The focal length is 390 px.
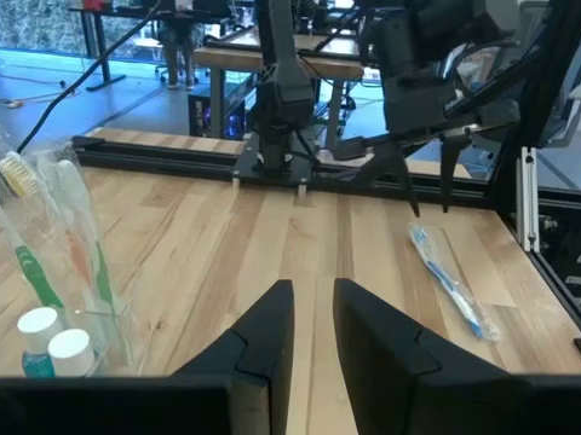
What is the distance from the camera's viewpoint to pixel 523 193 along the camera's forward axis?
55.5 cm

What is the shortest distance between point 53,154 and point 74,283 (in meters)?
0.12

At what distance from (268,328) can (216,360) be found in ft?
0.05

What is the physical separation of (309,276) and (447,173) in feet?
0.61

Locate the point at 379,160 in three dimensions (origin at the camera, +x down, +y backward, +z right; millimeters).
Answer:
(-60, -415, 93)

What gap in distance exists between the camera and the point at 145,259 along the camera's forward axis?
1.494 feet

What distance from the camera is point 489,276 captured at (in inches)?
18.69

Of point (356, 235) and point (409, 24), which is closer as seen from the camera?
point (409, 24)

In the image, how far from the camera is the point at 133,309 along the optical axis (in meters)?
0.38

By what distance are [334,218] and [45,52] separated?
17.071 ft

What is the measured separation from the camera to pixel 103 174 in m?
0.64

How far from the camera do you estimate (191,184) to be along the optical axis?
2.063 feet

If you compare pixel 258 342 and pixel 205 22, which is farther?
pixel 205 22

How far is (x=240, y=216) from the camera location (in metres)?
0.55

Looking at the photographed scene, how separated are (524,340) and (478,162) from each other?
2.73 metres

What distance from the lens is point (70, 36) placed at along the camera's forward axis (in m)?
4.33

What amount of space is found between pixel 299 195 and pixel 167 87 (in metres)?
4.11

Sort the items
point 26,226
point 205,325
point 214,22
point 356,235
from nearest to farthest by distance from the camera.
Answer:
point 26,226 < point 205,325 < point 356,235 < point 214,22

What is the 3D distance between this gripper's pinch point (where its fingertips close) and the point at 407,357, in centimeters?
4.7

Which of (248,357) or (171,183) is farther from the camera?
(171,183)

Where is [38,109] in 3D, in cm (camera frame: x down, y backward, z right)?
(-97.3, -344.5, -226.7)

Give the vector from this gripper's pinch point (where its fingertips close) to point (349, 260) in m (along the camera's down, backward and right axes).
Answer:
(0.033, -0.373, 0.064)

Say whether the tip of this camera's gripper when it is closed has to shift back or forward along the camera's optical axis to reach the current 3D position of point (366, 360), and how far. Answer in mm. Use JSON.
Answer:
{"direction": "back", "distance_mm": 31}

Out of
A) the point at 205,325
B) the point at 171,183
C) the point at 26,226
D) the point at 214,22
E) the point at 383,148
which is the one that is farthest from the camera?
the point at 214,22

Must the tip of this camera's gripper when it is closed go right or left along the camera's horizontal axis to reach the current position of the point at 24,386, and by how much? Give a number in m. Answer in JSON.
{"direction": "left", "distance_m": 0.031}

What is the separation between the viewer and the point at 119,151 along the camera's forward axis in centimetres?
69.1

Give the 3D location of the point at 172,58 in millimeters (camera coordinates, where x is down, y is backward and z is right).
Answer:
(-1637, -4004, -1215)
